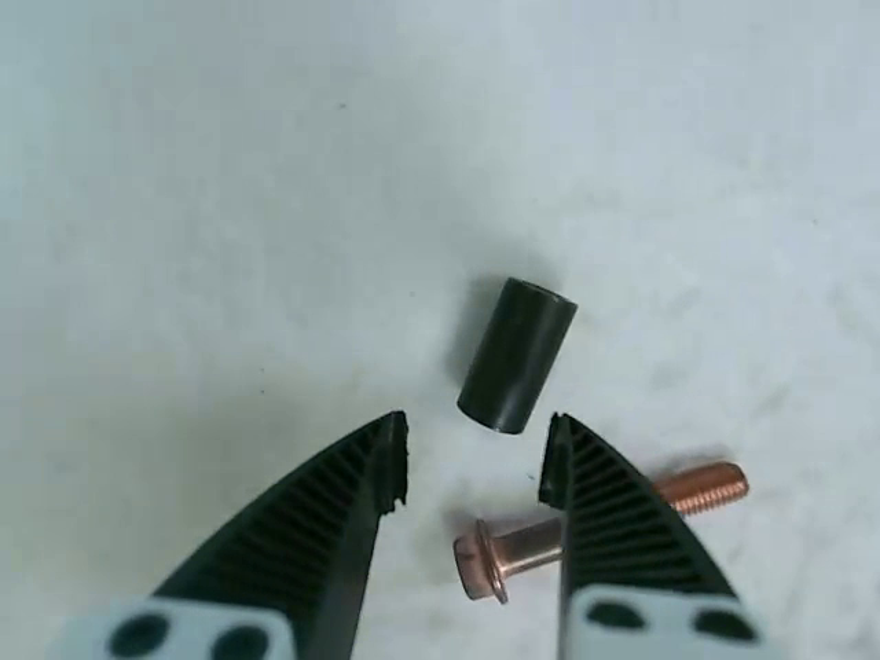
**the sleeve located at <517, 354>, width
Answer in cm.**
Something like 1.8 centimeters.

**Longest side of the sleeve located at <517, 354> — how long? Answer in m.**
I make the sleeve located at <517, 354> about 0.036 meters.

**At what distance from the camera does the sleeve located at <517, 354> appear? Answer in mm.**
Roughly 145 millimeters.

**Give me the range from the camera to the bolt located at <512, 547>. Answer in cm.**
Somewhere near 15.6 centimeters.

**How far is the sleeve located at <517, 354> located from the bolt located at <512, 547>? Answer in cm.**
Close to 5.0 centimeters.

